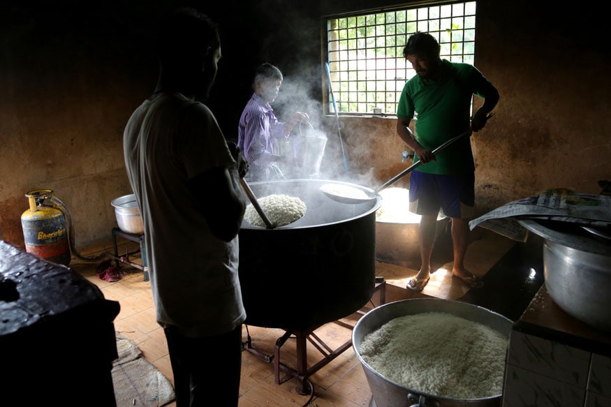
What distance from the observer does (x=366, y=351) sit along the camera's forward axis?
2.51 m

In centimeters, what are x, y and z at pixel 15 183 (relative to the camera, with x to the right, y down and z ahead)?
(-343, -24, 505)

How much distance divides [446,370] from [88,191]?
513 cm

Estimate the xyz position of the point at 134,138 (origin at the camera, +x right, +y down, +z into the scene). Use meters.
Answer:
(-0.65, -0.25, 1.63)

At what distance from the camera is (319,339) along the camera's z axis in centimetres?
306

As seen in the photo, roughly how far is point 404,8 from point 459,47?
0.89m

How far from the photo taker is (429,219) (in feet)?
12.3

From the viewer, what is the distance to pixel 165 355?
10.9ft

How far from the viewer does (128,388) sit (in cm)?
292

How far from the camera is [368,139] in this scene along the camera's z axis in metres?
6.04

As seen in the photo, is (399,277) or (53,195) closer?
(399,277)

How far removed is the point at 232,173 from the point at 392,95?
185 inches

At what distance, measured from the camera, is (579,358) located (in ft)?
4.36

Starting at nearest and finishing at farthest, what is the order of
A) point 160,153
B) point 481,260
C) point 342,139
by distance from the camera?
point 160,153 → point 481,260 → point 342,139

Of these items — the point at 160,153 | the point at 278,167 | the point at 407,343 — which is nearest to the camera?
the point at 160,153

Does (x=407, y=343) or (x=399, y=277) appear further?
(x=399, y=277)

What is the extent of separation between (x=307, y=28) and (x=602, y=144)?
4.13 m

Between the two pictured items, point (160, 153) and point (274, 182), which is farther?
point (274, 182)

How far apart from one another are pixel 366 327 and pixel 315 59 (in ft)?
15.6

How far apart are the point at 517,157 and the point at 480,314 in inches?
111

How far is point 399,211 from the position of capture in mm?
4727

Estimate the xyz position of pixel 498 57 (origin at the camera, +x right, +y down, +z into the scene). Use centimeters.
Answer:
(216, -163, 476)

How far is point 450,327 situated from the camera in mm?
2605
